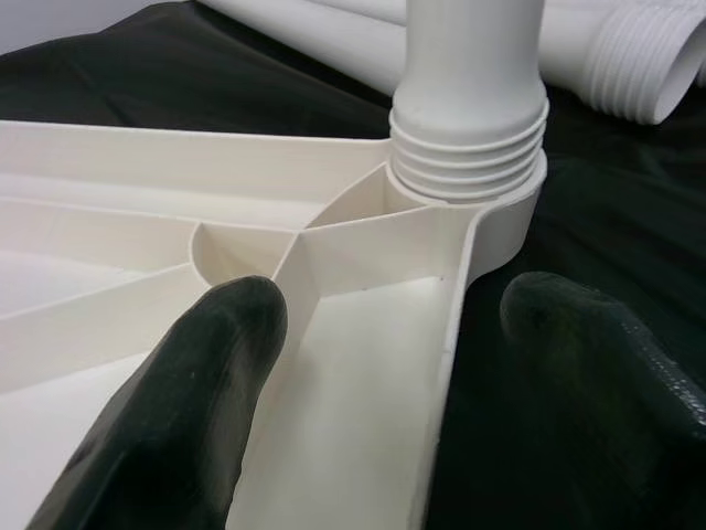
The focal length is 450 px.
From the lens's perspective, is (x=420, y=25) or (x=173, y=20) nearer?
(x=420, y=25)

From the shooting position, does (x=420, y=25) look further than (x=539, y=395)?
Yes

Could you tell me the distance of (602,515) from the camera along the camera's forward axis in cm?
6.9

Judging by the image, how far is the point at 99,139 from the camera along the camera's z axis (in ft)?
0.723

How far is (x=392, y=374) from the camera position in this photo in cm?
13.6

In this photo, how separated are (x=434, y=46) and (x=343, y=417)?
0.349 ft

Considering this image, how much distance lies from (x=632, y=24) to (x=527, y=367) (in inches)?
7.66

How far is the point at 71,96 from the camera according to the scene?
31.5cm

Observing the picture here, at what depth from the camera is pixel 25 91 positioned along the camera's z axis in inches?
12.95

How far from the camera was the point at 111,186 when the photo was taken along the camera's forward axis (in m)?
0.233

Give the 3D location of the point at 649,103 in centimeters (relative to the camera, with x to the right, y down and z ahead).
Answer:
(13.1, -7.2, 19.9)

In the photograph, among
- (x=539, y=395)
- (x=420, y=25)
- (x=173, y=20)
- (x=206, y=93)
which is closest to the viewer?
(x=539, y=395)

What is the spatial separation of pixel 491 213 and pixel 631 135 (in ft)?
0.391

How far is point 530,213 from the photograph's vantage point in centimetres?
15.7

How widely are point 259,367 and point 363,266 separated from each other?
0.262 ft

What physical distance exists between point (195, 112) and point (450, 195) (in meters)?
0.197

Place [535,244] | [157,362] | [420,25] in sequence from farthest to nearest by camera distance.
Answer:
[535,244], [420,25], [157,362]

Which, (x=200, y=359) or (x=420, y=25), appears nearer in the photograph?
(x=200, y=359)

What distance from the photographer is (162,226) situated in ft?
0.590

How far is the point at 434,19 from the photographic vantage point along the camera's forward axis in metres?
0.118

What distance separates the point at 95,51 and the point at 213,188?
244 mm

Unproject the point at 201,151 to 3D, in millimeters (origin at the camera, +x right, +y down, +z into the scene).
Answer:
(-72, -52, 207)

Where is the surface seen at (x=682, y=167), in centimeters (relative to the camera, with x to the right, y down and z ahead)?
(14.1, -4.2, 19.2)
